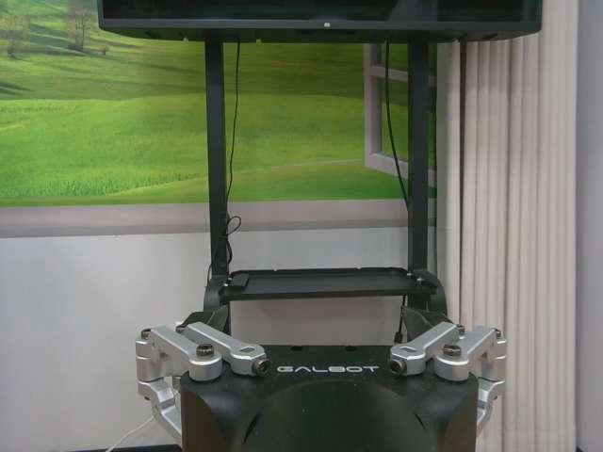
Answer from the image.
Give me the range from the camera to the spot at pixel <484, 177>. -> 94.8 centimetres.
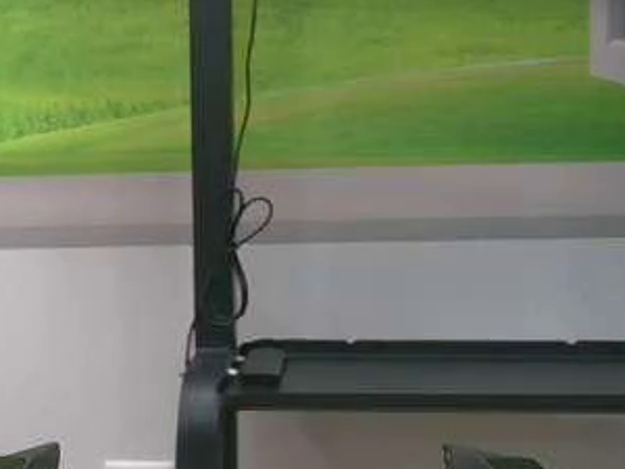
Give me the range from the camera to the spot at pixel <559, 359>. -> 81.3 centimetres.
